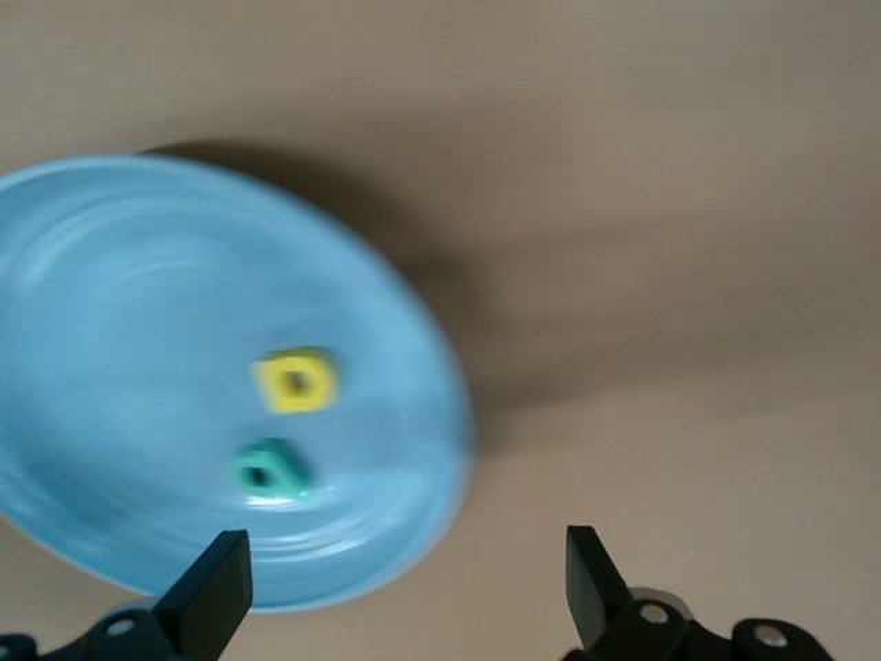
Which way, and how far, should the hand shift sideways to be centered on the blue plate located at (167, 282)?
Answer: left by 8.8 centimetres
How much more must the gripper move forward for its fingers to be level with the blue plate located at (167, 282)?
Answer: 3.1 centimetres
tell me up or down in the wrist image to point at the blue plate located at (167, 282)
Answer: up
